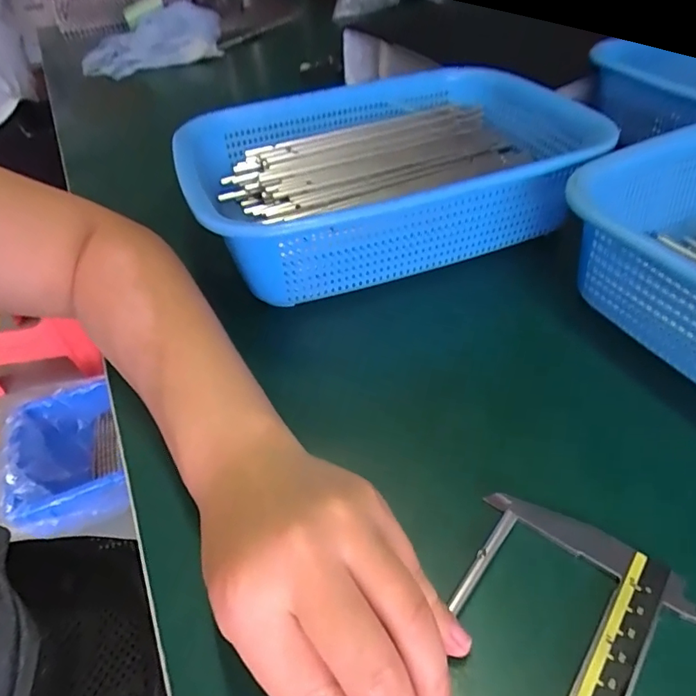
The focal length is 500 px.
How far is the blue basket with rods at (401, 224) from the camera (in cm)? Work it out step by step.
Endpoints: (199, 221), (614, 123)
Actual size ≈ 31.8 cm
Apparent size = √((614 - 199)² + (221 - 123)²) = 426 px
Depth = focal length × actual size / apparent size = 500 × 31.8 / 426 = 37.3 cm
